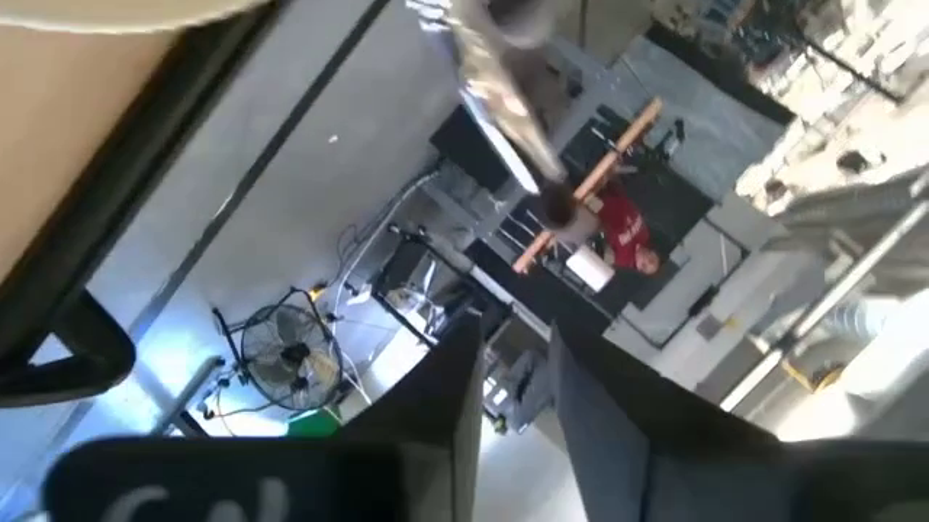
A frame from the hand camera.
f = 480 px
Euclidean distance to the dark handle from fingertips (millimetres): 276
